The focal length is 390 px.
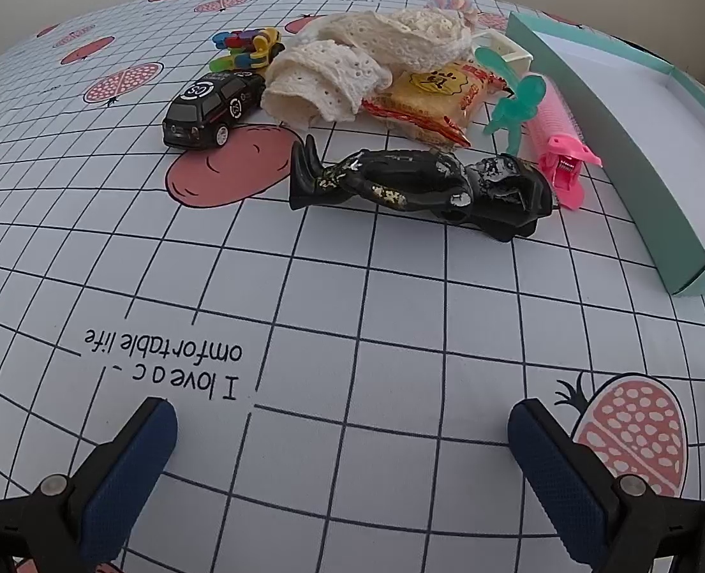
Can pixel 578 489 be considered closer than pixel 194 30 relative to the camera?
Yes

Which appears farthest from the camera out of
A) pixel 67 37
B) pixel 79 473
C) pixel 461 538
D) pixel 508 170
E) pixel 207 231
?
pixel 67 37

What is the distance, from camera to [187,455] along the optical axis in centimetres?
10.5

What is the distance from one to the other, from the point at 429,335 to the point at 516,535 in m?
0.07

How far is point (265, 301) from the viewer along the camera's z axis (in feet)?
0.45

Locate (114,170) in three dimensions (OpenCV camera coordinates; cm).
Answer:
(-13.2, -6.6, 18.3)

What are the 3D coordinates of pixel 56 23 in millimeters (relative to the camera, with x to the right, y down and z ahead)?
(-641, -581, 522)

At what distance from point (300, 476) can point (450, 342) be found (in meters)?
0.07

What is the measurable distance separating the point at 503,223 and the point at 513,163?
25 millimetres

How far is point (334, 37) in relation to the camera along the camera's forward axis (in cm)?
16.3

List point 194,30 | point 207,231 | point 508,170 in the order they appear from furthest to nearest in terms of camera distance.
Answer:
point 194,30
point 207,231
point 508,170

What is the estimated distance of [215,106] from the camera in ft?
0.57

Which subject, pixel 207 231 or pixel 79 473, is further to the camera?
pixel 207 231

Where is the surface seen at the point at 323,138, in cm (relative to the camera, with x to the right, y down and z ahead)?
(-1.5, -7.7, 19.3)

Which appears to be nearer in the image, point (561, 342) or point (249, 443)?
point (249, 443)

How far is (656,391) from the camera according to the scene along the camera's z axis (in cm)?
11.7

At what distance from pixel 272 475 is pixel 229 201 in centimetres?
11.6

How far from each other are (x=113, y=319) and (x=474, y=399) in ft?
0.44

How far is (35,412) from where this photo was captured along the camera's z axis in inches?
4.22

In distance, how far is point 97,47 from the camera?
0.33m

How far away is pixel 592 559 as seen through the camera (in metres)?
0.05

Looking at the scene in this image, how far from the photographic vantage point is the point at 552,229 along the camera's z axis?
16.2 cm

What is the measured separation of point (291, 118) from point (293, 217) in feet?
0.15
